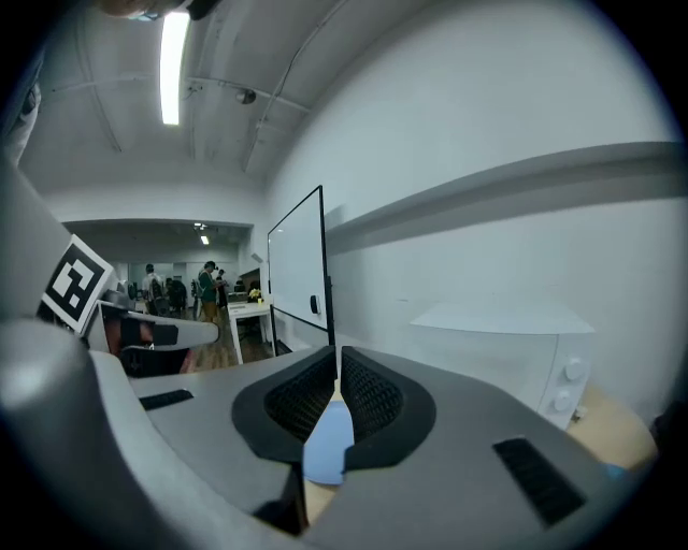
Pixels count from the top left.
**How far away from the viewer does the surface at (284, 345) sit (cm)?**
232.1

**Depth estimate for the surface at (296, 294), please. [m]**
1.216

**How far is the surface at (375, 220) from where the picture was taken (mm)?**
987

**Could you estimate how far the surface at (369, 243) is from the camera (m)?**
1.046

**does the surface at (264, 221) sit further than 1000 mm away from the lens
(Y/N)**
Y

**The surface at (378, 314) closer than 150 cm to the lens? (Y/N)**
Y

